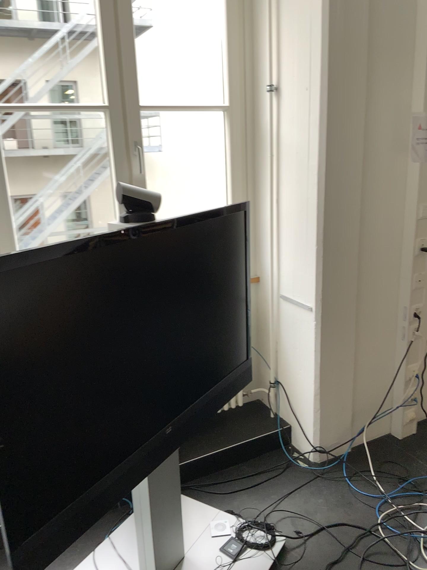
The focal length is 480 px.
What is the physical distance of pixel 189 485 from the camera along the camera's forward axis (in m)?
2.32

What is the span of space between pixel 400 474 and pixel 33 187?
7.36 feet

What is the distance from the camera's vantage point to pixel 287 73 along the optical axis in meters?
2.22

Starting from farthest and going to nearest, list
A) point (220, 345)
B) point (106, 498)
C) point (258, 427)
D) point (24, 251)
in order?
point (258, 427), point (220, 345), point (106, 498), point (24, 251)

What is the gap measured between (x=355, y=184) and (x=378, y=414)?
1276 mm

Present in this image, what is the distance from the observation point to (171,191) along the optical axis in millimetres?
3055

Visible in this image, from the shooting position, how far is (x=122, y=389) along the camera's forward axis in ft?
4.79

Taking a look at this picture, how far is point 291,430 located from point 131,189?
178 centimetres

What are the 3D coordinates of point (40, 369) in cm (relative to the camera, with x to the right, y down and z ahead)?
(-43, 23, 118)

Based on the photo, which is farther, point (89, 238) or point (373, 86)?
point (373, 86)

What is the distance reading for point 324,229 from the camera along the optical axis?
2.20 m

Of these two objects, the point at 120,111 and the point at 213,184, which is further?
the point at 213,184

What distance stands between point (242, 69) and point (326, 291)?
1220 millimetres

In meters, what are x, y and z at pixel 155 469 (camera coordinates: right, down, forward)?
(-0.20, 0.68, 1.69)

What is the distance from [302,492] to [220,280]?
3.80 feet

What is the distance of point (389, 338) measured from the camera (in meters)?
2.58

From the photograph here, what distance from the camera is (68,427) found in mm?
1287

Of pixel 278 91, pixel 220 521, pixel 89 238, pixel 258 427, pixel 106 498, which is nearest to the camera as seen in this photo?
pixel 89 238

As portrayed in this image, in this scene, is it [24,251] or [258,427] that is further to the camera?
[258,427]

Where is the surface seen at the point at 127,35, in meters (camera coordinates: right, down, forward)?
(-0.38, -1.08, 2.12)

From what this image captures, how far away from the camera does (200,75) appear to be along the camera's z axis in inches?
112

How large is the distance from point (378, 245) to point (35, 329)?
179 centimetres

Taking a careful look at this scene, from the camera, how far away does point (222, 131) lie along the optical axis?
2.89 metres
